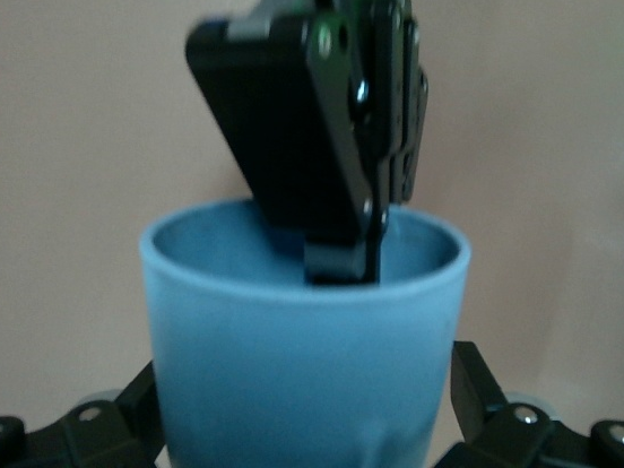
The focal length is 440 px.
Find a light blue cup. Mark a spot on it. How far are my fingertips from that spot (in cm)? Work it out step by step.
Where the fingertips would meet: at (321, 367), depth ≈ 16.4 cm
Light blue cup: at (282, 371), depth ≈ 9.3 cm
Ahead = object depth - fingertip depth = 9.3 - 16.4 = -7.1 cm
Right of the fingertips ≈ -0.4 cm
Down from the fingertips ≈ -2.6 cm
Distance = sqrt(ahead^2 + right^2 + down^2) = sqrt((-7.1)^2 + (-0.4)^2 + (-2.6)^2) = 7.6 cm
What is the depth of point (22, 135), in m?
0.402
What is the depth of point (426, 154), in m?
0.478
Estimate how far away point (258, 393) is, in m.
0.095
